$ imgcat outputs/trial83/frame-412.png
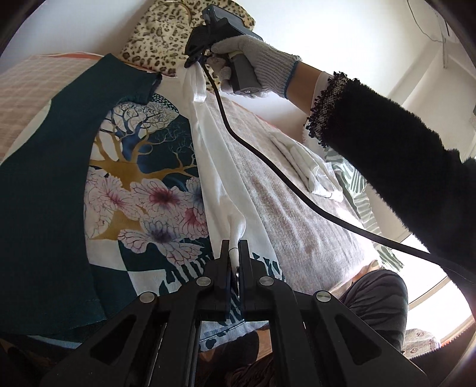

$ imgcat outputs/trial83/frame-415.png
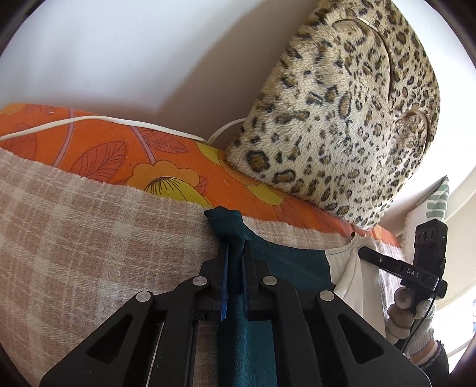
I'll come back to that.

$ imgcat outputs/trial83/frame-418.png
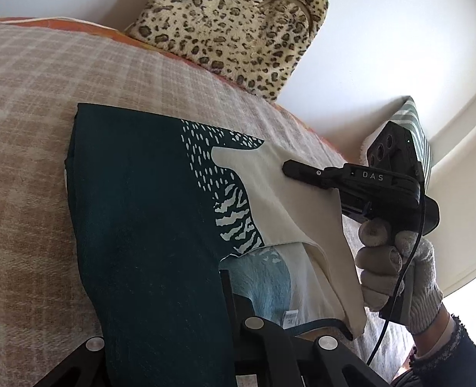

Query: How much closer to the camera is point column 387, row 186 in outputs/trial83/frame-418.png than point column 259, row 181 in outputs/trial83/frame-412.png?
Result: 3.4 in.
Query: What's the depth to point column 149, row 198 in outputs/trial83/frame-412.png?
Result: 5.6 in.
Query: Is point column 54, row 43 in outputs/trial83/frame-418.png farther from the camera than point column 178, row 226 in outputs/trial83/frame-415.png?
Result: Yes.
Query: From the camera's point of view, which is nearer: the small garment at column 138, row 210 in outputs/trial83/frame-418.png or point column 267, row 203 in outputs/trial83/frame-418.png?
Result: The small garment at column 138, row 210 in outputs/trial83/frame-418.png.
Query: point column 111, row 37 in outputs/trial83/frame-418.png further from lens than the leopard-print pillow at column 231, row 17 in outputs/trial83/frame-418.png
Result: No.
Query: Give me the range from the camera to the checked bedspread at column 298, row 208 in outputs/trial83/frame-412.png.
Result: 11.7 in.
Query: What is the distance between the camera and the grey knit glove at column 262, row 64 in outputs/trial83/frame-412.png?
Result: 7.5 in.
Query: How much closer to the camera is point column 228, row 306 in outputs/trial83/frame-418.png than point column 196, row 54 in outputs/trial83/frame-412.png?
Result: 7.2 in.
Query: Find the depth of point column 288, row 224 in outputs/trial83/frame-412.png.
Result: 9.5 in.
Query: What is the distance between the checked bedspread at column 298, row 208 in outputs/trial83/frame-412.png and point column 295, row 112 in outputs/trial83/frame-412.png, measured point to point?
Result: 28.8 in.
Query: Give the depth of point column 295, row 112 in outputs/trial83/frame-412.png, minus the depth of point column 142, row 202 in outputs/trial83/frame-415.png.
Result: 28.2 in.
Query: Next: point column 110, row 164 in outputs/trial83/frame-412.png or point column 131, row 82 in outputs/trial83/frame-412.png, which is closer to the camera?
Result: Point column 110, row 164 in outputs/trial83/frame-412.png.
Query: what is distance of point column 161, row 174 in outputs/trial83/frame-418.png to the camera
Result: 5.9 in.
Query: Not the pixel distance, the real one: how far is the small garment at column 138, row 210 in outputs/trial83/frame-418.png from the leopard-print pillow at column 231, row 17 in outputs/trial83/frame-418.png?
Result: 18.6 in.
